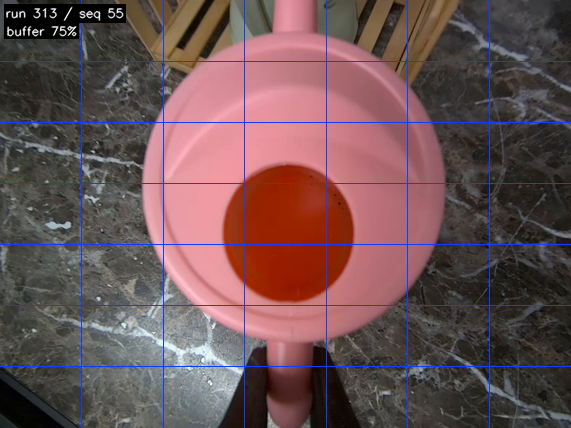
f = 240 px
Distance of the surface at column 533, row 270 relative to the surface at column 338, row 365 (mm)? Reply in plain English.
Around 218 mm, point to point.
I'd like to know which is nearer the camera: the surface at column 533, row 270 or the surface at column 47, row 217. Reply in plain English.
Closer: the surface at column 533, row 270
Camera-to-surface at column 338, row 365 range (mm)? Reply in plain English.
The surface at column 338, row 365 sits about 232 mm away.
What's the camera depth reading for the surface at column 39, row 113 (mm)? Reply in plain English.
Its depth is about 311 mm.
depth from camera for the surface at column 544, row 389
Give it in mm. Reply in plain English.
Its depth is about 219 mm.
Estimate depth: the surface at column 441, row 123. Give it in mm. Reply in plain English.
The depth is 281 mm.
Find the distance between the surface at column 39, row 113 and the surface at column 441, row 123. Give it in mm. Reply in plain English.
It comes to 497 mm.
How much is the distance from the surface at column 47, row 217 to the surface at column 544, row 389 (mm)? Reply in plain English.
It's about 542 mm.
